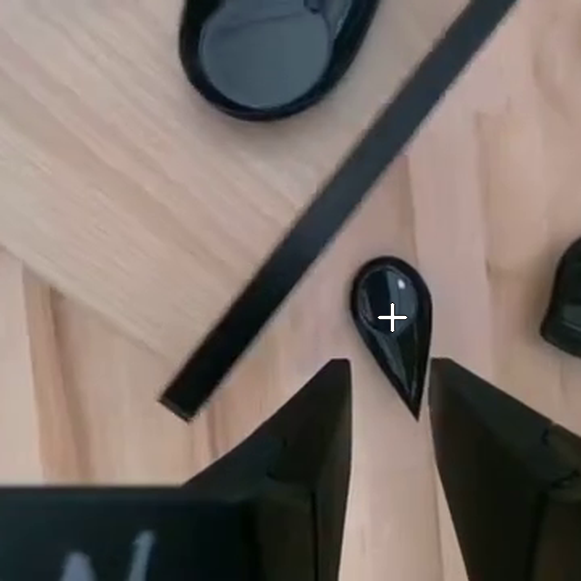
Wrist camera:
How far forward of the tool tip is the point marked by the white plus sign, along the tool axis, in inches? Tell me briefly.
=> 7.8 inches ahead.
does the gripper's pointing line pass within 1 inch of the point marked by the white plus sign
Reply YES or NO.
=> NO.
